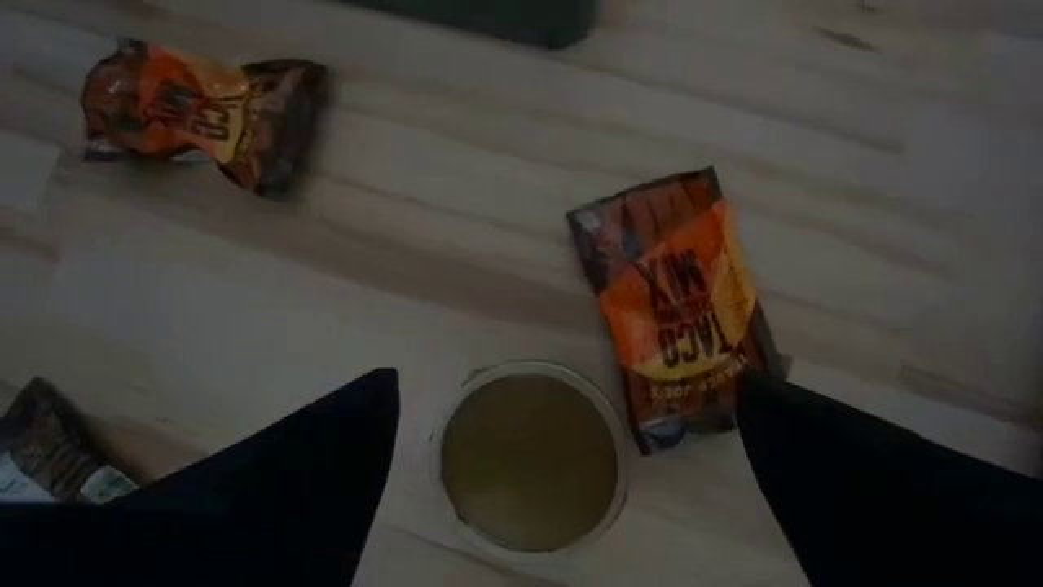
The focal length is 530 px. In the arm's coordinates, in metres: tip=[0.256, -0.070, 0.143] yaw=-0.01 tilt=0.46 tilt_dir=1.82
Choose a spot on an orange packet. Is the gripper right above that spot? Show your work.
Orange packet: at (677, 310)
Spot straight below the gripper: (582, 374)
Error right in the image ≈ 0.042 m
Error up in the image ≈ 0.023 m
Image right, in the arm's axes = (cos(yaw), sin(yaw)) = (cos(-0.01), sin(-0.01)) = (1.000, -0.010)
Image up, in the arm's axes = (-sin(yaw), cos(yaw)) = (0.010, 1.000)
Move = error right * image right + error up * image up = 0.042 * (1.000, -0.010) + 0.023 * (0.010, 1.000) = (0.042, 0.023) m
Target = tip + move = (0.256, -0.070) + (0.042, 0.023) = (0.298, -0.047) m
Length of the move = sqrt(0.042^2 + 0.023^2) = 0.048 m
Lined up (within 0.02 m)? 0.048 >= 0.02, so no
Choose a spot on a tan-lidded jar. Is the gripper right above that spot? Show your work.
Tan-lidded jar: at (530, 457)
Spot straight below the gripper: (582, 374)
Error right in the image ≈ -0.015 m
Error up in the image ≈ -0.024 m
Image right, in the arm's axes = (cos(yaw), sin(yaw)) = (cos(-0.01), sin(-0.01)) = (1.000, -0.010)
Image up, in the arm's axes = (-sin(yaw), cos(yaw)) = (0.010, 1.000)
Move = error right * image right + error up * image up = -0.015 * (1.000, -0.010) + (-0.024) * (0.010, 1.000) = (-0.015, -0.024) m
Target = tip + move = (0.256, -0.070) + (-0.015, -0.024) = (0.241, -0.094) m
Length of the move = sqrt((-0.015)^2 + (-0.024)^2) = 0.028 m
Lined up (within 0.02 m)? 0.028 >= 0.02, so no
